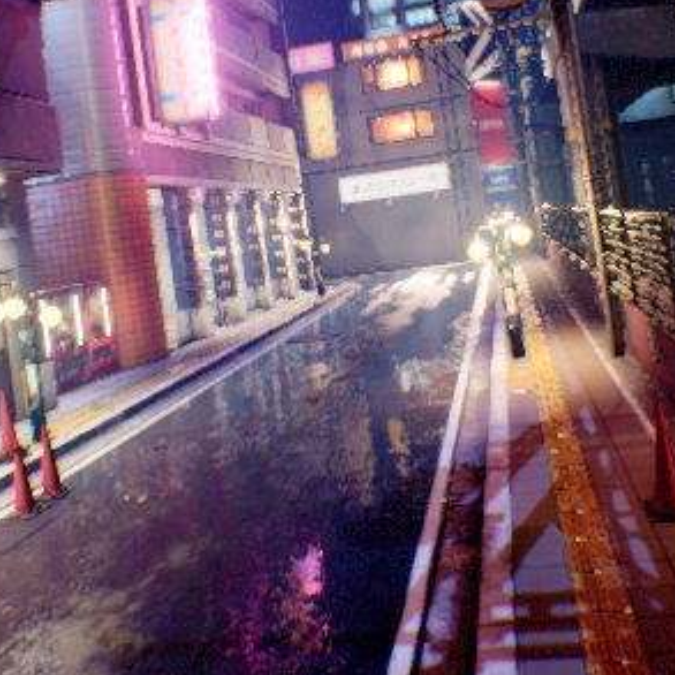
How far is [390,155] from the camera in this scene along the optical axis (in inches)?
1579

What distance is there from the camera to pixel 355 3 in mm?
65433

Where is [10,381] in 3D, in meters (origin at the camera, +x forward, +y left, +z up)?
(13.28, 5.58, -0.61)

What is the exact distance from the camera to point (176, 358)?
18.0 meters

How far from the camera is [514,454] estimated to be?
25.6 ft

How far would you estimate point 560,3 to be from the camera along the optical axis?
1031 centimetres

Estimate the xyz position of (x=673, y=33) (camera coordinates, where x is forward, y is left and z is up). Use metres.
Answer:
(25.16, -12.48, 11.26)

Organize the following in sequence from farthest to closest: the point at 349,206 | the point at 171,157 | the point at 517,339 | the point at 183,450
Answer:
1. the point at 349,206
2. the point at 171,157
3. the point at 517,339
4. the point at 183,450

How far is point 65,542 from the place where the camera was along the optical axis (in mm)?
8084

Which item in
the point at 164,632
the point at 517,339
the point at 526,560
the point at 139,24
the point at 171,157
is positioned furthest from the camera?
the point at 171,157

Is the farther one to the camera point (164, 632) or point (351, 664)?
point (164, 632)

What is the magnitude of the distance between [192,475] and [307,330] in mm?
11611

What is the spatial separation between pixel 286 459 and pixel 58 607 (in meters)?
3.44

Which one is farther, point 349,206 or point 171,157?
point 349,206

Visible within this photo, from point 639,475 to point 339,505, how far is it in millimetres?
2889

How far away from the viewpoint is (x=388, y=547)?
6723 millimetres

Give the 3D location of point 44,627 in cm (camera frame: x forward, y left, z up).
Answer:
(637, 225, -216)

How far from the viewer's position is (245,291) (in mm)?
32594

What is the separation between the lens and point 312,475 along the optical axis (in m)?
8.85

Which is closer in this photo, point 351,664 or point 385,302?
point 351,664

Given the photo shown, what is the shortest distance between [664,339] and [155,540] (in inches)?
230

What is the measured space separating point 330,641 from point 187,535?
267 cm

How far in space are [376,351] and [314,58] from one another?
28721 mm
